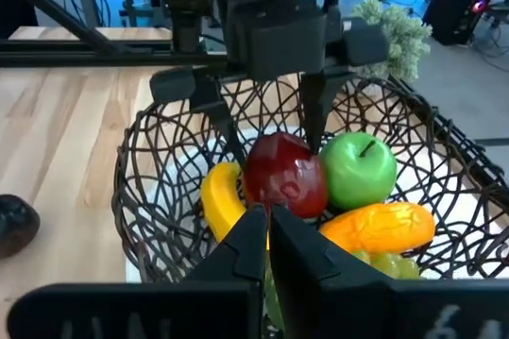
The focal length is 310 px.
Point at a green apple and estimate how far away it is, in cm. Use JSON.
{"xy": [357, 157], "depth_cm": 29.5}
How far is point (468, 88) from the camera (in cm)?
230.6
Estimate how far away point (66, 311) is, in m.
0.035
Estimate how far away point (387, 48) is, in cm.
22.9
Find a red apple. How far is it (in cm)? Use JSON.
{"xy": [284, 175], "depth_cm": 25.9}
